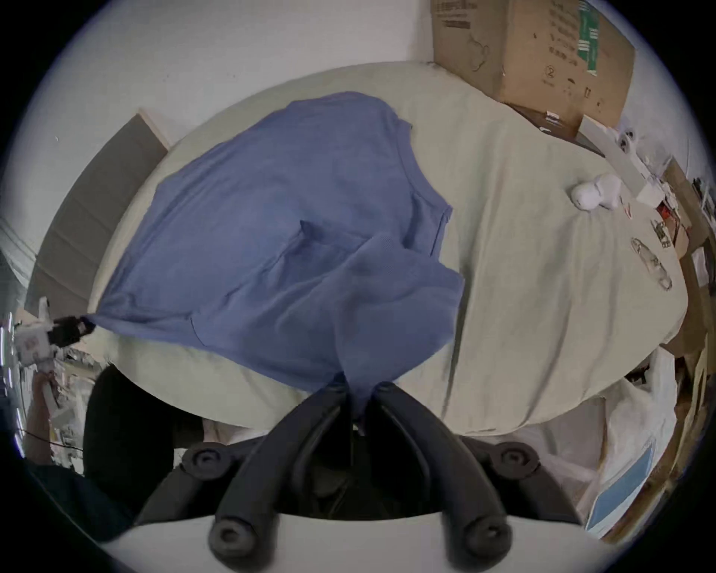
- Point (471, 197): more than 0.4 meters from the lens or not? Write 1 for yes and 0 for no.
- 0
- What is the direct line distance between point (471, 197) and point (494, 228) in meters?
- Somewhere around 0.046 meters.
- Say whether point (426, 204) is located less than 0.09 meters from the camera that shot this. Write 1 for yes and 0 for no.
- 0
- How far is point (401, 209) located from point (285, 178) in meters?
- It comes to 0.148 meters.
